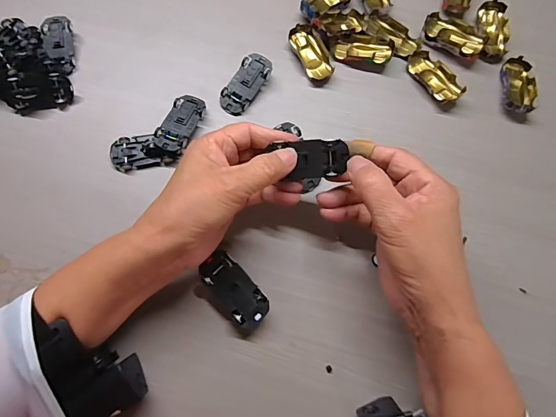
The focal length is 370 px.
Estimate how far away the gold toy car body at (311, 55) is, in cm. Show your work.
Edge pixels: (295, 25), (327, 81)
Actual size ≈ 6.8 cm
Size in pixels = √((327 - 295)² + (81 - 25)²) = 64 px
Depth = focal length · actual size / size in pixels = 370 · 6.8 / 64 = 39.3 cm
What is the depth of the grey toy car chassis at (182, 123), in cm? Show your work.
Edge pixels: (196, 97), (163, 151)
Actual size ≈ 6.1 cm
Size in pixels = √((196 - 163)² + (151 - 97)²) = 63 px
Depth = focal length · actual size / size in pixels = 370 · 6.1 / 63 = 35.8 cm
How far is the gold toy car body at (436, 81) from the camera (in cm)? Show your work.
Edge pixels: (412, 54), (457, 101)
Actual size ≈ 6.7 cm
Size in pixels = √((457 - 412)² + (101 - 54)²) = 65 px
Depth = focal length · actual size / size in pixels = 370 · 6.7 / 65 = 38.1 cm
